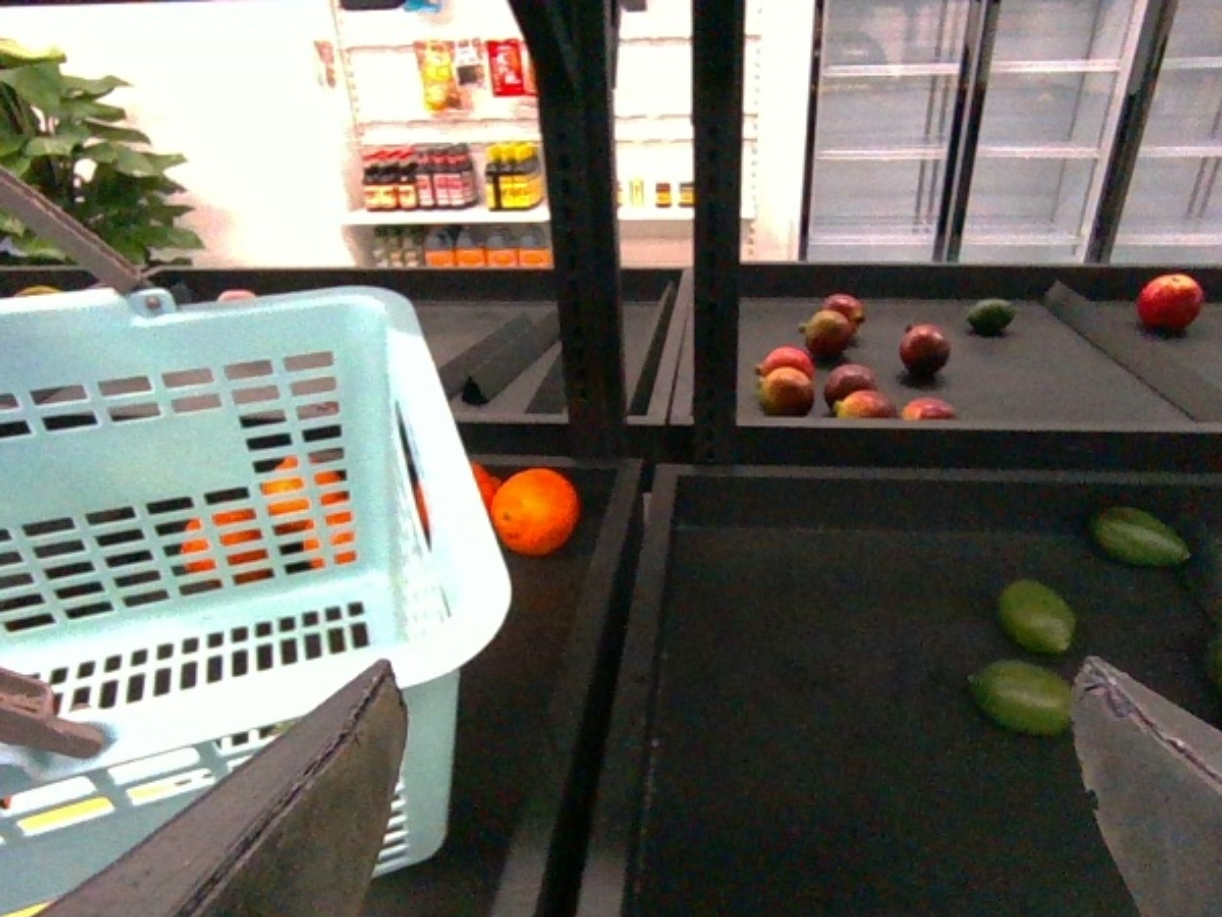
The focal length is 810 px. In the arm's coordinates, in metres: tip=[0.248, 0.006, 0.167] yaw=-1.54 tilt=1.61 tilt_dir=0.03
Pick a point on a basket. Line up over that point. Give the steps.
Basket: at (206, 512)
Going straight down, the gripper lands: below the picture
Offset right in the picture ~ -0.270 m
Offset up in the picture ~ 0.327 m
Picture right, in the arm's axes = (cos(yaw), sin(yaw)) = (cos(-1.54), sin(-1.54)) = (0.031, -1.000)
Picture up, in the arm's axes = (-sin(yaw), cos(yaw)) = (1.000, 0.031)
Move = offset right * picture right + offset up * picture up = -0.270 * (0.031, -1.000) + 0.327 * (1.000, 0.031) = (0.319, 0.280) m
Goal = tip + move = (0.248, 0.006) + (0.319, 0.280) = (0.567, 0.286) m
Length of the move = sqrt(0.319**2 + 0.280**2) = 0.424 m
Lined up to begin with (within 0.02 m)? 0.424 >= 0.02, so no
